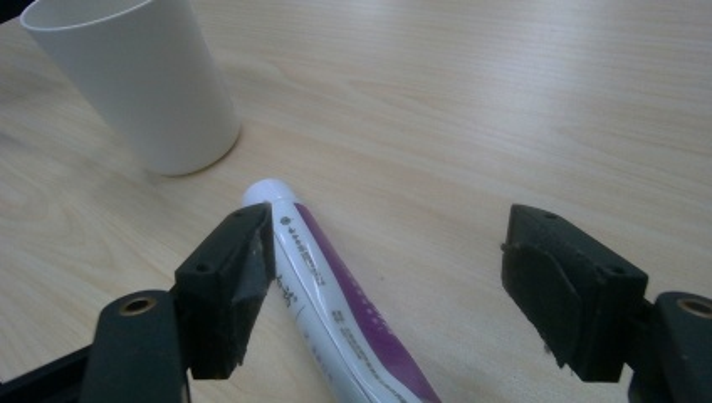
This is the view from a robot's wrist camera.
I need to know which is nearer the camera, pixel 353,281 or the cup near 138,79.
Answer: Pixel 353,281.
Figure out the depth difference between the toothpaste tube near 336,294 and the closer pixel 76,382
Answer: 7.6 cm.
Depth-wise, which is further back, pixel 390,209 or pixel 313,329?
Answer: Pixel 390,209.
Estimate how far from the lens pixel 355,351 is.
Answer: 12.1 cm.
